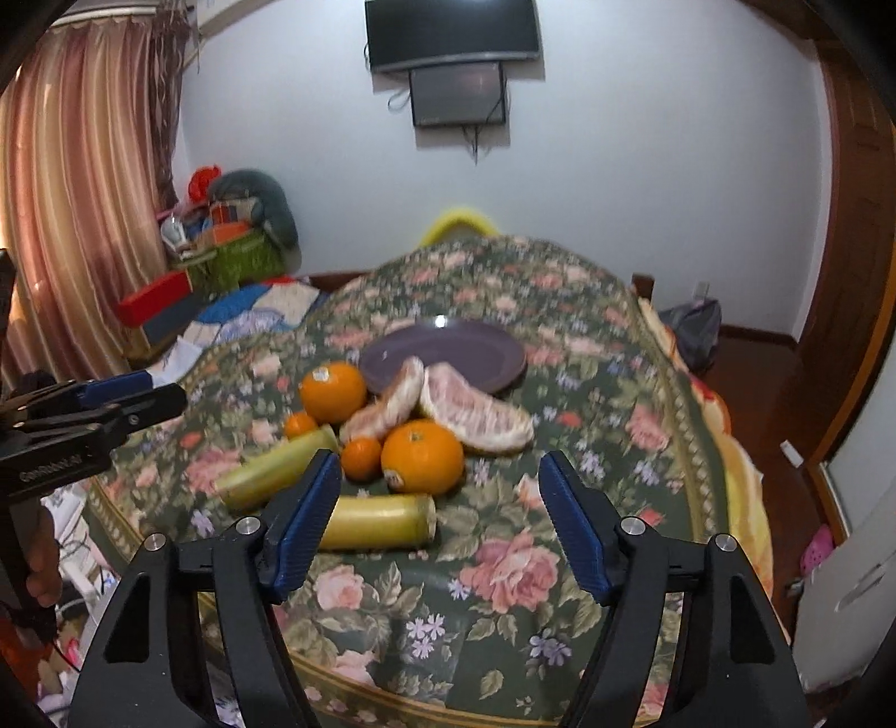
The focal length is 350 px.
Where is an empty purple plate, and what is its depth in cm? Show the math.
Location: (443, 350)
Opposite edges: (360, 354), (526, 356)
Span in pixels = √((526 - 360)² + (356 - 354)²) = 166 px
Actual span ≈ 19.7 cm
Depth = focal length × actual span / span in pixels = 350 × 19.7 / 166 = 41.5 cm
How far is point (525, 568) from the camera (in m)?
0.192
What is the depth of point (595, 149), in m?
1.151
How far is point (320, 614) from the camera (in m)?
0.162
